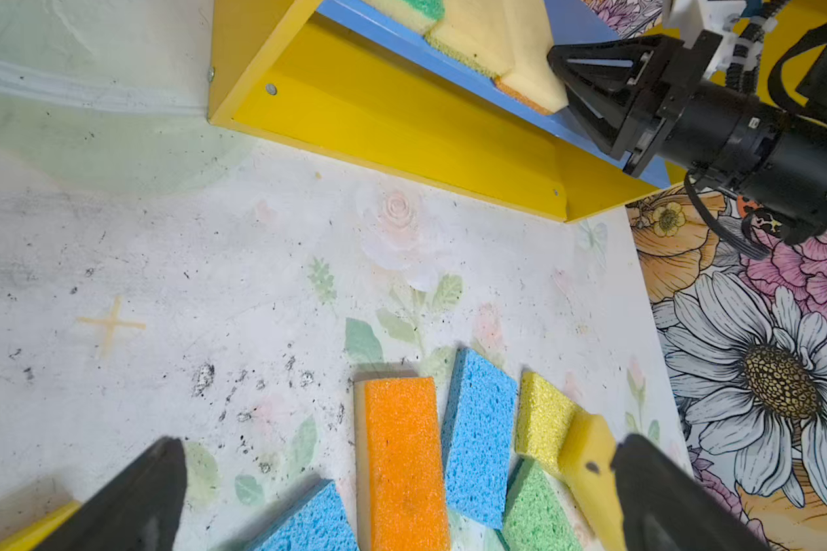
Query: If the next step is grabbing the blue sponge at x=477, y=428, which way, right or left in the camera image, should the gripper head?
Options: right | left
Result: right
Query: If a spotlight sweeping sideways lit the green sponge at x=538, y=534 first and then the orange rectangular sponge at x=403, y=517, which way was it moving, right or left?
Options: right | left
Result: left
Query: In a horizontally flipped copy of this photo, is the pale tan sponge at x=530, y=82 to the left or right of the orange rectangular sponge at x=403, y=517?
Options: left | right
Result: left
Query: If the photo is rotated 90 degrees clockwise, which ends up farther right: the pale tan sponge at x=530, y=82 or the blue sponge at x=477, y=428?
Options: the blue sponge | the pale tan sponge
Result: the pale tan sponge
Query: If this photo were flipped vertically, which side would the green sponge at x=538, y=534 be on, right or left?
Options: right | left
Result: right
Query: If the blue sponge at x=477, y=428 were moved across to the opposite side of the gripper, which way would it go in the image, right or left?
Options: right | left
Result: left
